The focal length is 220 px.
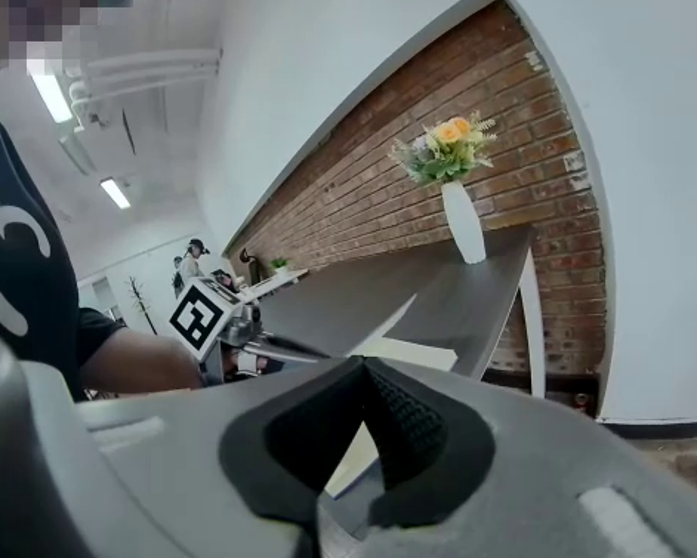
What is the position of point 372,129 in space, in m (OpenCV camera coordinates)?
(0.094, -0.634, 0.824)

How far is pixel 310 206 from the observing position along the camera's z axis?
1.44m

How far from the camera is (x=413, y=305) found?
463mm

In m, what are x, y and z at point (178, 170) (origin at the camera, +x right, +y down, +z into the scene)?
(-3.138, -1.867, 3.280)

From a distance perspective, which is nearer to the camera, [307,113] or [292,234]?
[307,113]

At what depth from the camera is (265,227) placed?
2.23 m

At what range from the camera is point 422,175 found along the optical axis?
50.7cm

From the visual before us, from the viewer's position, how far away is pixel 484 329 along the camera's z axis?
0.29m

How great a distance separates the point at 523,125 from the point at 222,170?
2684mm

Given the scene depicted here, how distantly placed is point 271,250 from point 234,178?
2.761 feet

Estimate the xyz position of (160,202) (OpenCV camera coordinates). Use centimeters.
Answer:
(-401.4, -151.0, 384.0)

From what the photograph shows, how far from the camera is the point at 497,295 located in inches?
13.52

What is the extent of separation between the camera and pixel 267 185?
4.840ft

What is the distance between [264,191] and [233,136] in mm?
696

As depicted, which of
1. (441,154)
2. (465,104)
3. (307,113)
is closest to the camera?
(441,154)

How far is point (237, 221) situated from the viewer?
7.999 ft

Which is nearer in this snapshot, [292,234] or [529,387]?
[529,387]

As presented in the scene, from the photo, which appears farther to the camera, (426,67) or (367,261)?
(367,261)

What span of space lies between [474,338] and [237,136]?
2105mm

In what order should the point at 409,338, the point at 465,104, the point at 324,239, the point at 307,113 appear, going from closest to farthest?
the point at 409,338 → the point at 465,104 → the point at 307,113 → the point at 324,239

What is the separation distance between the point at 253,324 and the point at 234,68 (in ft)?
6.66

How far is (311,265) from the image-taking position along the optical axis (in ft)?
5.90

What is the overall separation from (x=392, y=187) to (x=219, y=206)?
2838mm
